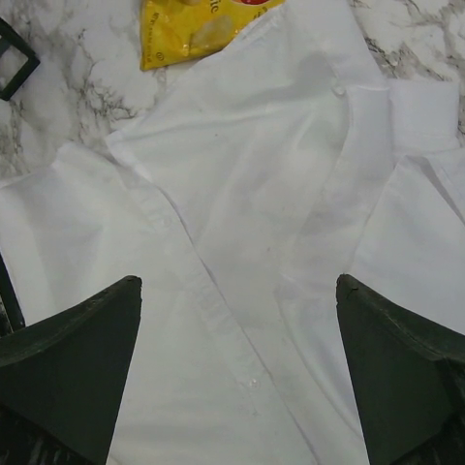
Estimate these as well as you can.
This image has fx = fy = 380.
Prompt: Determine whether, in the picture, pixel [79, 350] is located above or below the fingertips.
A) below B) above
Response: A)

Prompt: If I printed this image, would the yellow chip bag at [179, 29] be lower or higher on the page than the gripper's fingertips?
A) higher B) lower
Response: A)

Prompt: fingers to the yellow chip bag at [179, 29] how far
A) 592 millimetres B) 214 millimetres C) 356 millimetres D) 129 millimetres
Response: C)

